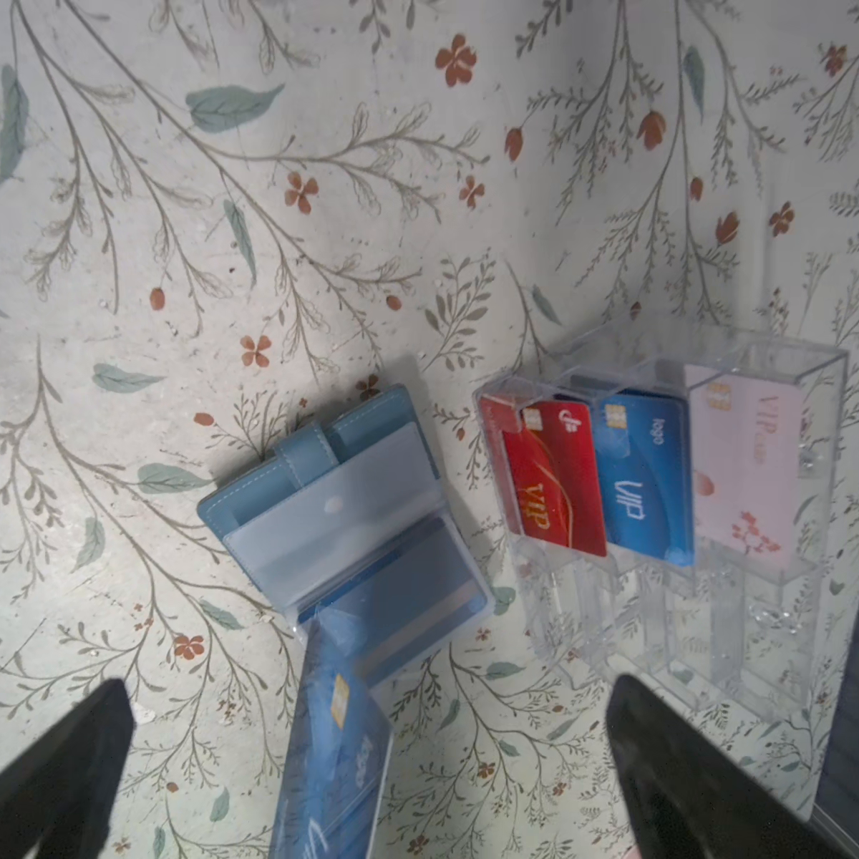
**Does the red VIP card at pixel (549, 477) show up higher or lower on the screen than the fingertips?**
higher

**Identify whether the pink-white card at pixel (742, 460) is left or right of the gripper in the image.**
right

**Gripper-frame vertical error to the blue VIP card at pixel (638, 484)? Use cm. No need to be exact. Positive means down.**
3

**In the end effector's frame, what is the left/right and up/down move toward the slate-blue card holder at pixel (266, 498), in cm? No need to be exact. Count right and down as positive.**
-4, 3

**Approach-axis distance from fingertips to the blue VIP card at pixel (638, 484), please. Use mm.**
126

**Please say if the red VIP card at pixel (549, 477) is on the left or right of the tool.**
right

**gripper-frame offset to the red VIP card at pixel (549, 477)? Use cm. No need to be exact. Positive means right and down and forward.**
9, 4, 14

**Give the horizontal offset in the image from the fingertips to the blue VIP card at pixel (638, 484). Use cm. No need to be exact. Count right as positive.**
13

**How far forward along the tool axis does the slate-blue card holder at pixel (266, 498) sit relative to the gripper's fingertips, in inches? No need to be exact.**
4

